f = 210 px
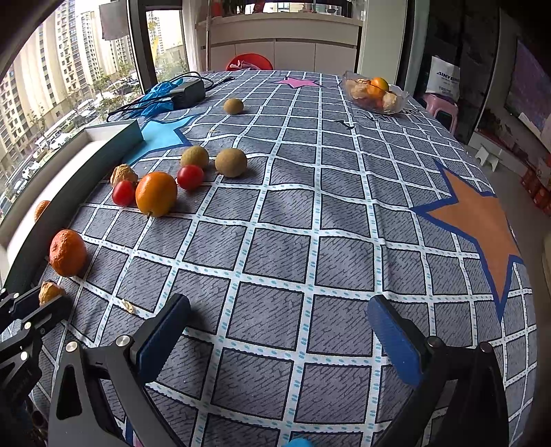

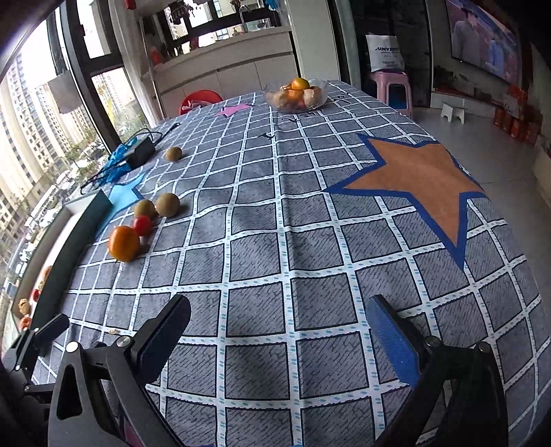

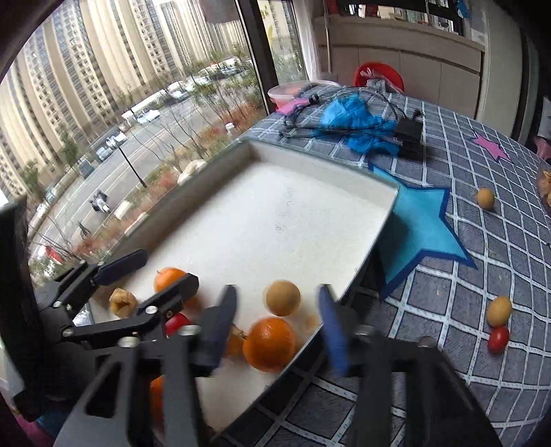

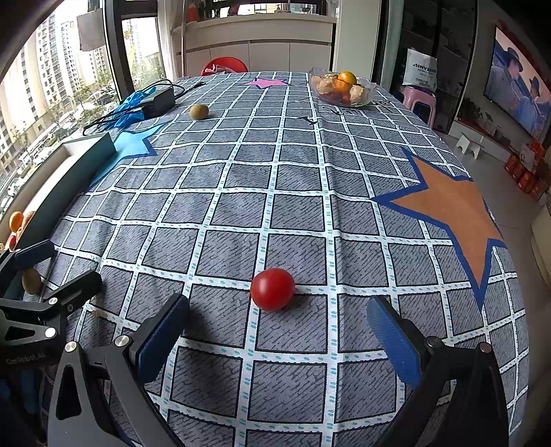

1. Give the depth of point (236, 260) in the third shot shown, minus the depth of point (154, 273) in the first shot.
0.066 m
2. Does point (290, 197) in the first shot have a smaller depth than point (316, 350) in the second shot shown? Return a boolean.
False
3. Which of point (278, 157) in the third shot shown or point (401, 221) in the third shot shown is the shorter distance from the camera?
Point (401, 221) in the third shot shown
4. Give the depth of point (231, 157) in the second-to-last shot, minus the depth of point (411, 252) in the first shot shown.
0.132 m
